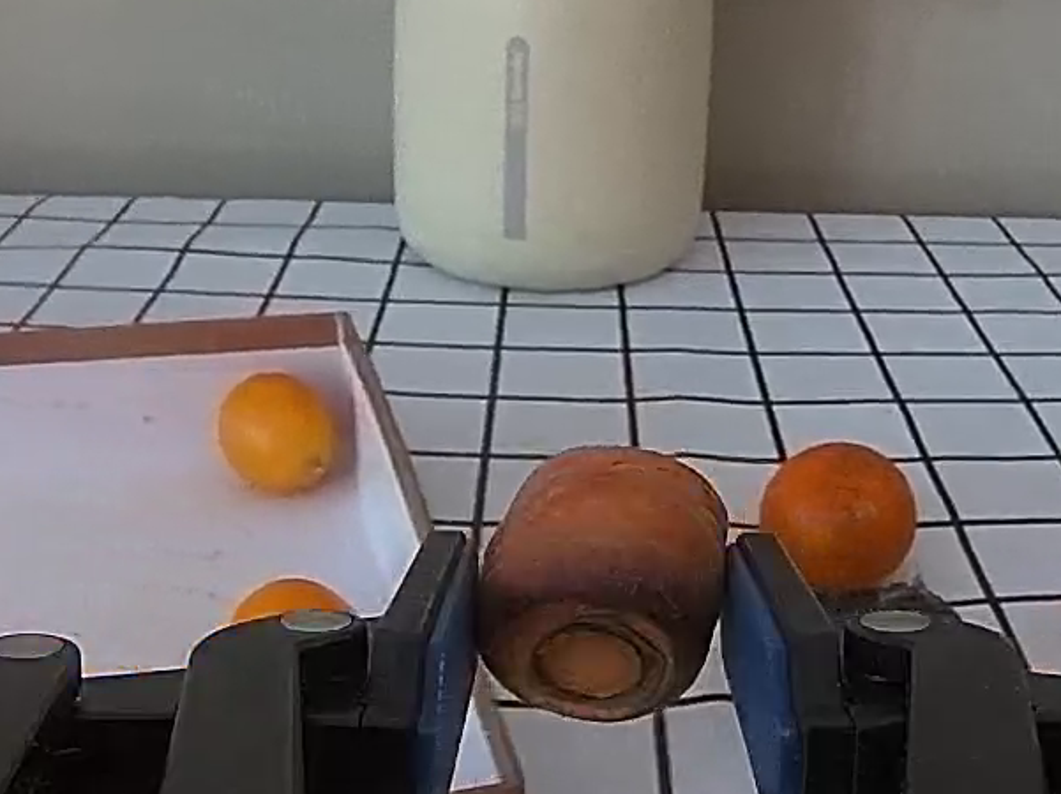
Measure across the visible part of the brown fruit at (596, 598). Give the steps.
Physical size ≈ 3.1 cm
Edges: (577, 717), (622, 449)
Size in the image = √((622 − 577)² + (717 − 449)²) = 272 px
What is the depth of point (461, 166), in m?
0.524
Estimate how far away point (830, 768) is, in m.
0.097
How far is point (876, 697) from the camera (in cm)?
9.9
